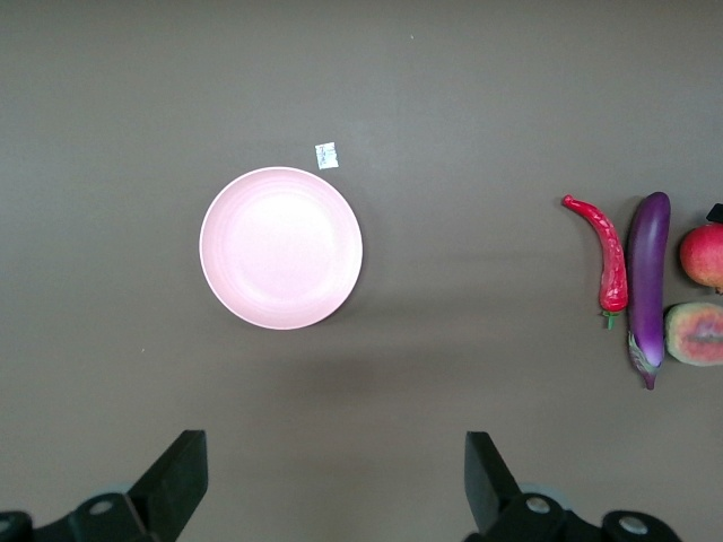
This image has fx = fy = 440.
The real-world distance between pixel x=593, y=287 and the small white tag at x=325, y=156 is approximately 37.8 centimeters.
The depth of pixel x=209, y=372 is 57.7 centimeters.
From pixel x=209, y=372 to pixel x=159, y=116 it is 32.8 centimeters.
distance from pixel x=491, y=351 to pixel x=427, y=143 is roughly 27.7 centimeters
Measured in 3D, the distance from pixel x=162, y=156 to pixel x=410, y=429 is 47.4 centimeters.
